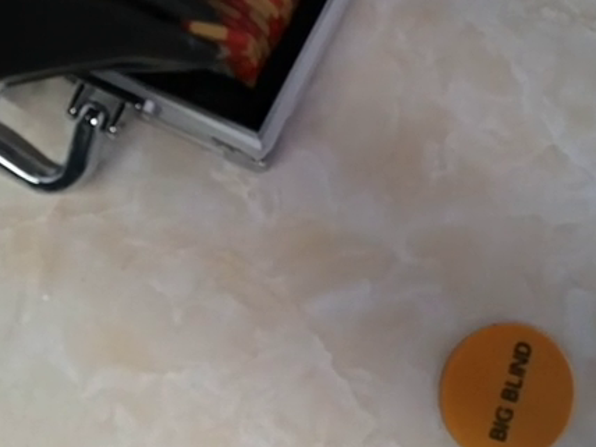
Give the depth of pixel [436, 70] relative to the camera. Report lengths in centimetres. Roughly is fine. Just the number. 26
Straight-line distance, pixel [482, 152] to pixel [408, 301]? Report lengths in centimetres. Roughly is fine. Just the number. 6
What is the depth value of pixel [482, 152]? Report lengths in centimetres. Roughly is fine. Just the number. 26
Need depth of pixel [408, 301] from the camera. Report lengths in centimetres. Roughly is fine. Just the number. 24
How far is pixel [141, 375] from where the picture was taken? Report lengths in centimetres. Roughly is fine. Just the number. 23
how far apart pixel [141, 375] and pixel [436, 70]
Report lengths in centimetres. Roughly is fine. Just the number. 15
